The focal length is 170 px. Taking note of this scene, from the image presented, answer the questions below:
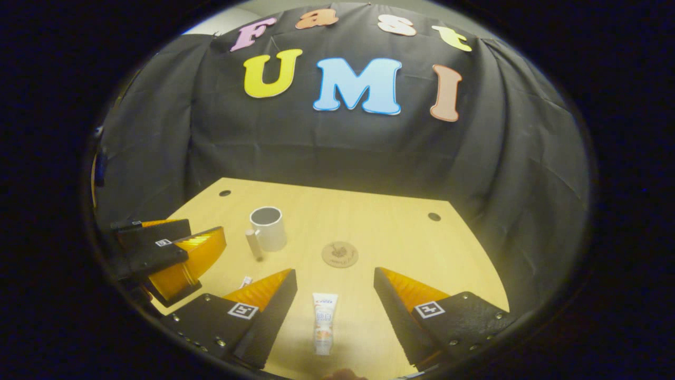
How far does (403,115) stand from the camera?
23.02 inches

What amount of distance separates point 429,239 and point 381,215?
0.646ft

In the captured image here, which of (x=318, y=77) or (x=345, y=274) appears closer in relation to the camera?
(x=345, y=274)

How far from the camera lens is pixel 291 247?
41.4 cm

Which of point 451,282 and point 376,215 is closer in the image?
point 451,282

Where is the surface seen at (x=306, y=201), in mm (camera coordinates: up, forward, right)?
(-31, 645, -122)

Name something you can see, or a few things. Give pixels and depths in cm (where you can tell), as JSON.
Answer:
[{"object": "cup", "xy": [269, 228], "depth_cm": 34.5}, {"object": "toothpaste tube", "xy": [324, 322]}, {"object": "coaster", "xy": [340, 254], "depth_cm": 39.9}]

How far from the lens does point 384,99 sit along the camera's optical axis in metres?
0.573

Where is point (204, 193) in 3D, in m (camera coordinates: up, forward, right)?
(0.004, 0.631, -0.637)

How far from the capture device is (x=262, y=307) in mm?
72

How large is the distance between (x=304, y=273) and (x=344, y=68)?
2.759 feet

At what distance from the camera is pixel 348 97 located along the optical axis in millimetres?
601

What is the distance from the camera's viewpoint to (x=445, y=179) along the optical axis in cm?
67.6

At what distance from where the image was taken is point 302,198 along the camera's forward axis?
666 mm

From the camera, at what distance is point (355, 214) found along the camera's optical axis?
58.4cm

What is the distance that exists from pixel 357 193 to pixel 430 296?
2.184ft

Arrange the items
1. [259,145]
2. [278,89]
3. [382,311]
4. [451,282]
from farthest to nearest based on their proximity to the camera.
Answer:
1. [259,145]
2. [278,89]
3. [451,282]
4. [382,311]

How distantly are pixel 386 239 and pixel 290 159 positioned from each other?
58.6 cm
